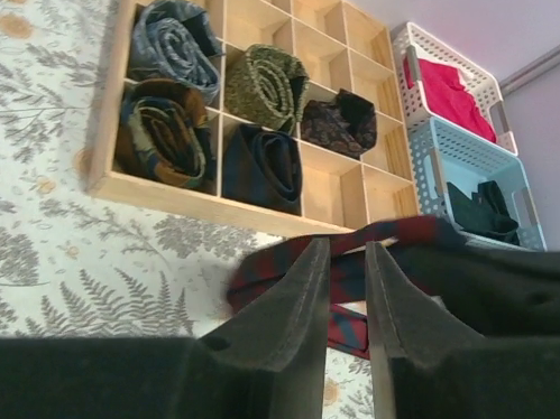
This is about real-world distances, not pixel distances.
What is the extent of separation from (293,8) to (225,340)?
0.789 meters

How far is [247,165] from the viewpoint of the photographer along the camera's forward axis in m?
0.544

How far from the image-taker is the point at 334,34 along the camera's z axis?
79.1cm

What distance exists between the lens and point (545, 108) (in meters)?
0.933

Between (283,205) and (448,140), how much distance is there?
43.1 centimetres

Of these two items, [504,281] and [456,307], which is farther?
[456,307]

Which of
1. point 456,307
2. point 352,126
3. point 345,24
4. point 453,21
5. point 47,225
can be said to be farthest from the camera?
point 453,21

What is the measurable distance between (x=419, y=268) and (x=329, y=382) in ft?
1.205

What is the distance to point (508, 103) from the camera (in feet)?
3.302

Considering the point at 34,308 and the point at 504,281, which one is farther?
the point at 34,308

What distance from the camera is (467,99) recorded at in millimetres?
949

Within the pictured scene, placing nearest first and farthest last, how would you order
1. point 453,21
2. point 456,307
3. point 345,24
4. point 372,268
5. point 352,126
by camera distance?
1. point 372,268
2. point 456,307
3. point 352,126
4. point 345,24
5. point 453,21

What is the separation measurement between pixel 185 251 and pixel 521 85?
83.2 centimetres

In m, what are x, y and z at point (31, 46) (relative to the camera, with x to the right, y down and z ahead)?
(-0.246, -0.165, 0.522)

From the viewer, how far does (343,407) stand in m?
0.566

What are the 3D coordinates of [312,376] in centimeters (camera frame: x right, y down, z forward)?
(0.6, 3.2, 9.2)

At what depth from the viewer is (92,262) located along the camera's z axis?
475mm

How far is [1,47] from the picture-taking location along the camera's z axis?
505mm

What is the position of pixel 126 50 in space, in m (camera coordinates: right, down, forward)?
(-0.156, -0.164, 0.521)

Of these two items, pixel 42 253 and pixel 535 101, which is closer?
pixel 42 253

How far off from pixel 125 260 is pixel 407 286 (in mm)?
427

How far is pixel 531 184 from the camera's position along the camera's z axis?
929 mm

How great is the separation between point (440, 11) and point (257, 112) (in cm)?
46.9
